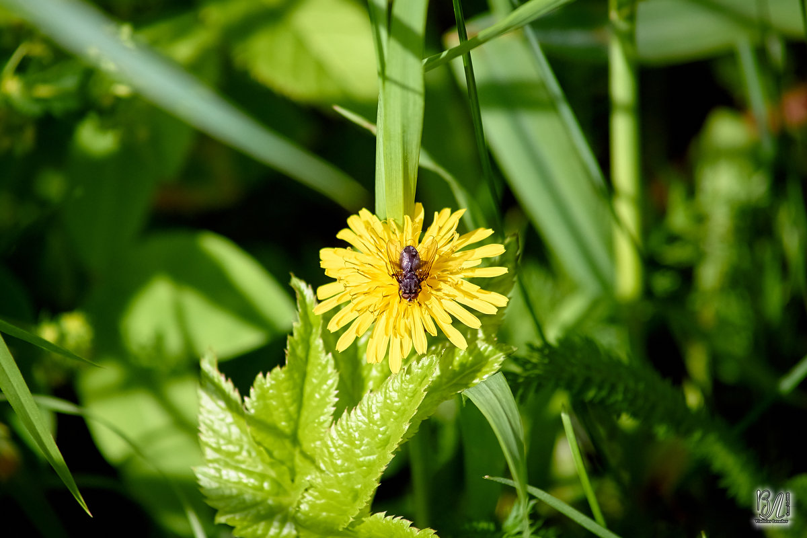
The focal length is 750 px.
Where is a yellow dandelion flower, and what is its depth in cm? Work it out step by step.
Position in the image: (406, 283)
Edge pixels: (317, 298), (504, 267)
Size in pixels = √((504 − 317)² + (298 − 267)²) = 190 px
Real size ≈ 3.0 cm
Distance = focal length × real size / size in pixels = 750 × 3.0 / 190 = 11.8 cm
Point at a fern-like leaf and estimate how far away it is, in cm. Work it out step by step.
Position in the image: (641, 404)
Edge pixels: (536, 348), (762, 474)
Size in pixels = √((762 − 536)² + (474 − 348)²) = 259 px
Real size ≈ 4.9 cm
Distance = focal length × real size / size in pixels = 750 × 4.9 / 259 = 14.2 cm
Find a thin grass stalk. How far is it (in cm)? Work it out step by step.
Position in the image: (581, 469)
Edge pixels: (563, 407), (602, 525)
Size in pixels = √((602 − 563)² + (525 − 407)²) = 124 px
Real size ≈ 2.0 cm
Distance = focal length × real size / size in pixels = 750 × 2.0 / 124 = 12.1 cm
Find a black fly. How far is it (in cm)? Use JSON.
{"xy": [410, 271], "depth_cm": 11.8}
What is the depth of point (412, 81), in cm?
11.0
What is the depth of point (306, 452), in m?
0.124
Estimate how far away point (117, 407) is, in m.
0.175
